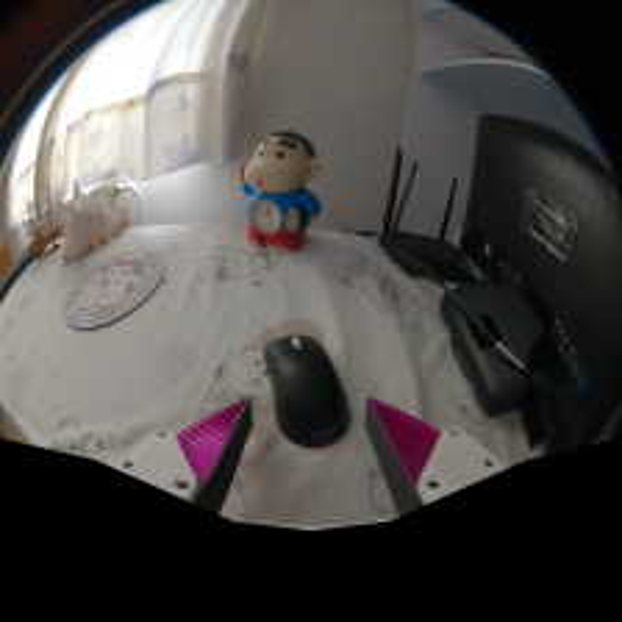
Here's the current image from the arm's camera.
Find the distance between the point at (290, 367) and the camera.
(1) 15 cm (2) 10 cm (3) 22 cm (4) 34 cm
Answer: 3
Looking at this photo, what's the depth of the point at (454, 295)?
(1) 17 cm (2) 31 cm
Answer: 2
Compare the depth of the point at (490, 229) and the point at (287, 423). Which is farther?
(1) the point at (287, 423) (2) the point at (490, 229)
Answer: 2
